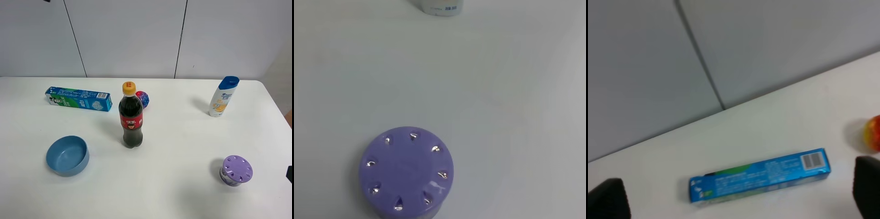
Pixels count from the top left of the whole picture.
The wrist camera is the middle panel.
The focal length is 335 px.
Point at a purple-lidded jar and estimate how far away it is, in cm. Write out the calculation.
Pixel: (407, 176)
Endpoints: (372, 208), (440, 140)
Size in pixels = √((440 - 372)² + (208 - 140)²) = 96 px
Actual size ≈ 8.5 cm
Depth = focal length × actual size / size in pixels = 335 × 8.5 / 96 = 29.7 cm
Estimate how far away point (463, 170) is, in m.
0.364
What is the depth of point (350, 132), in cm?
38.4
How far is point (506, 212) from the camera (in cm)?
33.8
